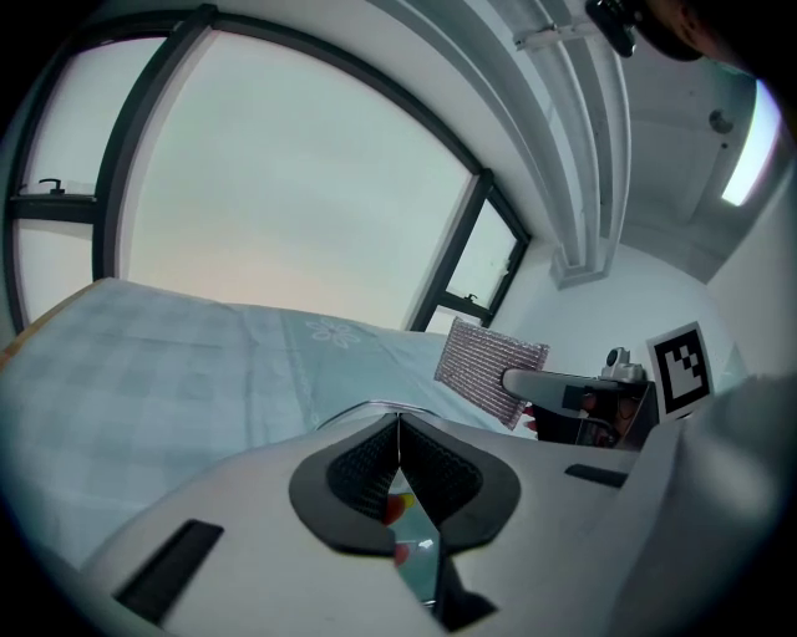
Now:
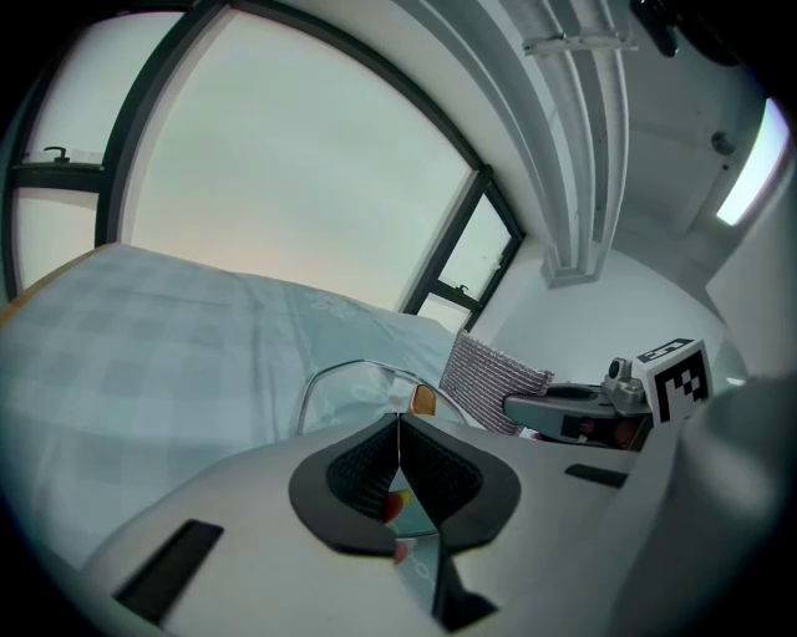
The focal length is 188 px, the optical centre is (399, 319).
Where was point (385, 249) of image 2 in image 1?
[388, 265]
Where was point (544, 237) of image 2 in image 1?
[551, 237]
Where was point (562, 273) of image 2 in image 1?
[571, 272]
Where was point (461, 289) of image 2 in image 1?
[470, 298]
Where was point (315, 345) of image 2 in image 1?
[316, 387]
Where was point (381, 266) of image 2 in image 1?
[386, 283]
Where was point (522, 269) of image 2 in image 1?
[530, 272]
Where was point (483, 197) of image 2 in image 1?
[486, 202]
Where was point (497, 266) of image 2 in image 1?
[505, 272]
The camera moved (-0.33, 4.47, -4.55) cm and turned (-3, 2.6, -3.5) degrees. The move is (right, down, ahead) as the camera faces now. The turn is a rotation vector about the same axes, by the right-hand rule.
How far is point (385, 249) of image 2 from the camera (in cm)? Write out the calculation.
Match in image 1: (388, 265)
Lens distortion: small
Without the rotation = (388, 265) rotated by (3, -2.6, 3.5) degrees = (383, 253)
Disparity in y = 253 − 249 = 4 px, too small to triangulate
Estimated depth ≈ 104.5 cm
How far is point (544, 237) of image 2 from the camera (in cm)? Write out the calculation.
Match in image 1: (551, 237)
Lens distortion: too large to triangulate
Estimated depth ≈ 139.1 cm
